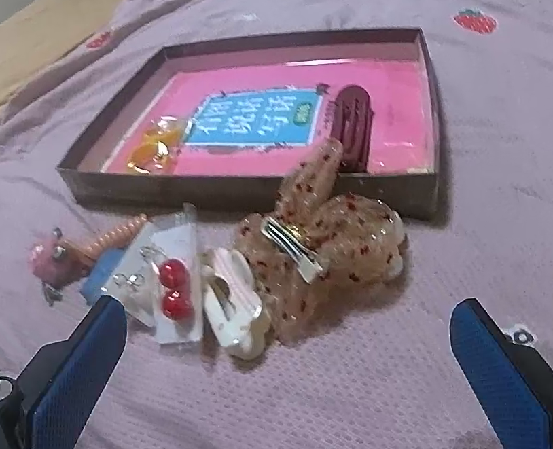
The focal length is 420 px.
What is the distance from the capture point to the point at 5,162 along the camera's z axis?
438 millimetres

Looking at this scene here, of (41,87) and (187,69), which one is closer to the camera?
(187,69)

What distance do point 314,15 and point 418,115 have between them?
0.861ft

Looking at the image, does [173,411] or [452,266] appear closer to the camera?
[173,411]

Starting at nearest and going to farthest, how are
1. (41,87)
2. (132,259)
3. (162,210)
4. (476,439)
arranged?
(476,439), (132,259), (162,210), (41,87)

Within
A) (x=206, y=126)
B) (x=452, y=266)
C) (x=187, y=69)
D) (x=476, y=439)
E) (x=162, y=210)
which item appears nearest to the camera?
(x=476, y=439)

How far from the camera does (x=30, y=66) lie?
27.63 inches

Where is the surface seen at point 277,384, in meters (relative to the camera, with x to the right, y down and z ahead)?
(0.000, 0.087, 0.215)

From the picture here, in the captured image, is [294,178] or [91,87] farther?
[91,87]

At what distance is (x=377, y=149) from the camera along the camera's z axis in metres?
0.32

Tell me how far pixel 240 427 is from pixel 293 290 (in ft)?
0.26

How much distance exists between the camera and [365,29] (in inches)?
15.51

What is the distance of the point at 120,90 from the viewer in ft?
1.32

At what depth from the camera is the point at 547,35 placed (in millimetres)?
383

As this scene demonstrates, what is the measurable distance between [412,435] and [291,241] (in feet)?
0.40

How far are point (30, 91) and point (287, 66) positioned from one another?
375 millimetres

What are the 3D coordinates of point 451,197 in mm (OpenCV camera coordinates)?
(121, -17, 272)

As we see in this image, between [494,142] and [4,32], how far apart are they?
4.697ft

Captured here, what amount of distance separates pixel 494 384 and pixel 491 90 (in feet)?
1.09

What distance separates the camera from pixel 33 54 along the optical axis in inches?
29.74

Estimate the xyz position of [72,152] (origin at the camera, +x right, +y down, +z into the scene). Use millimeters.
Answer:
(-186, -62, 344)

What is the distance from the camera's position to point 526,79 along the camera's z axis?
338 millimetres

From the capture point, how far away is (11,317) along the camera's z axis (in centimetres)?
27.8
